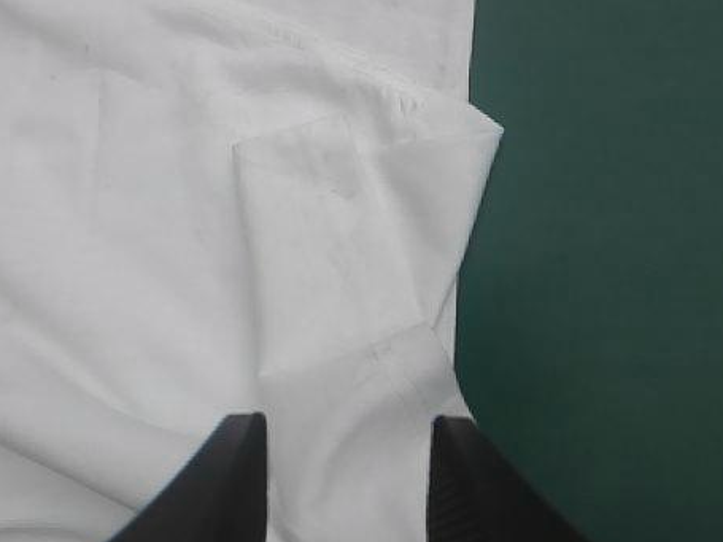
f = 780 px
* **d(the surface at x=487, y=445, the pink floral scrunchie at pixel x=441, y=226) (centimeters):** pink floral scrunchie not visible
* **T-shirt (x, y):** x=70, y=239
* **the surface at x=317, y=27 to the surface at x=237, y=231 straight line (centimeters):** 9
